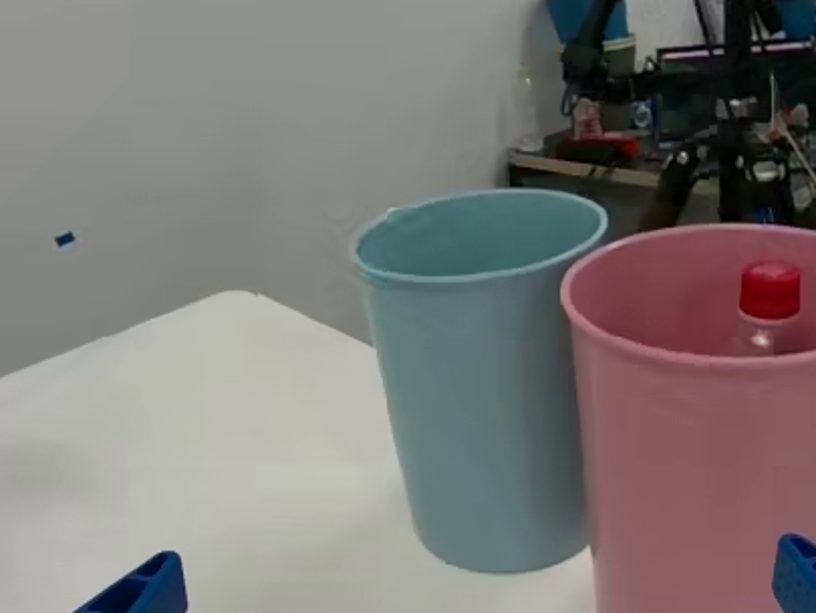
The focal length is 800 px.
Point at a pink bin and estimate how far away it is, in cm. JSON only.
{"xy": [690, 478], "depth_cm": 35.6}
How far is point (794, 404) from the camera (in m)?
0.327
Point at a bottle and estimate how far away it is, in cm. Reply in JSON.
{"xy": [766, 299], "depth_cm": 41.0}
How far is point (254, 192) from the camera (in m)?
1.615
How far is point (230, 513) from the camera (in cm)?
63.2
